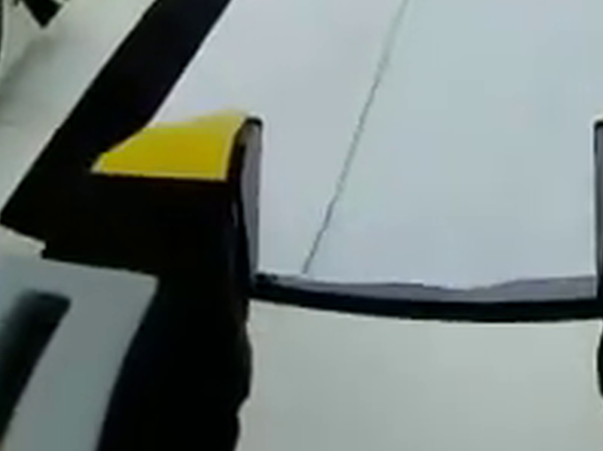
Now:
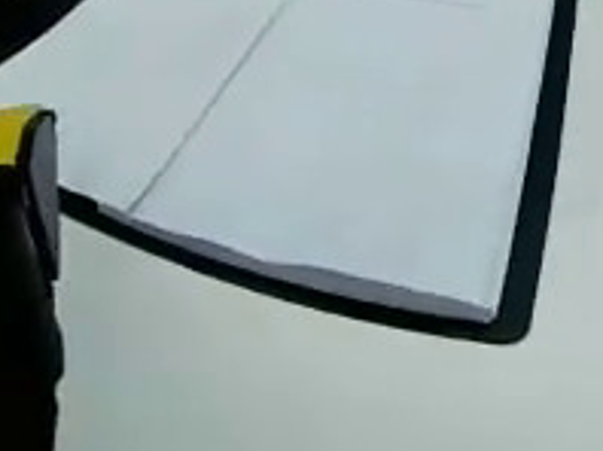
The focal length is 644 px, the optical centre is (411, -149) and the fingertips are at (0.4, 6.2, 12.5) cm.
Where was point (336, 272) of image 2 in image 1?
[551, 279]
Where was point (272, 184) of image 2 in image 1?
[449, 202]
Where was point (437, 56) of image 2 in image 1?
[575, 19]
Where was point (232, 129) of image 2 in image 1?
[388, 156]
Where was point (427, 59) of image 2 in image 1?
[567, 25]
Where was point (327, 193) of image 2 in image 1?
[511, 196]
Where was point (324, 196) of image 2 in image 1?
[508, 200]
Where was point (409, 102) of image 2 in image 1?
[564, 74]
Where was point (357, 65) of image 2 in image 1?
[497, 52]
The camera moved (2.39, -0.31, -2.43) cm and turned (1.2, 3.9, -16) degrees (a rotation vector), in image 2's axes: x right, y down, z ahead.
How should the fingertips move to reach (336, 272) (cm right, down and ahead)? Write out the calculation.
Same point in image 1: (551, 279)
Lens distortion: too large to triangulate
Depth ~ 24.0 cm
Right of the camera ~ -3.3 cm
Down from the camera ~ 18.6 cm
From the fingertips = (right, down, depth) - fingertips = (-3.3, 18.6, 24.0) - (0.4, 6.2, 12.5) = (-3.7, 12.4, 11.5) cm
Between the fingers? no
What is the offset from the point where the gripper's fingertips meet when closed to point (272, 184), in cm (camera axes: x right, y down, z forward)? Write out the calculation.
Same point in image 1: (449, 202)
Lens distortion: too large to triangulate
Depth ~ 29.2 cm
Right of the camera ~ -7.1 cm
Down from the camera ~ 17.0 cm
From the fingertips = (right, down, depth) - fingertips = (-7.1, 17.0, 29.2) - (0.4, 6.2, 12.5) = (-7.5, 10.8, 16.7) cm
Between the fingers? no
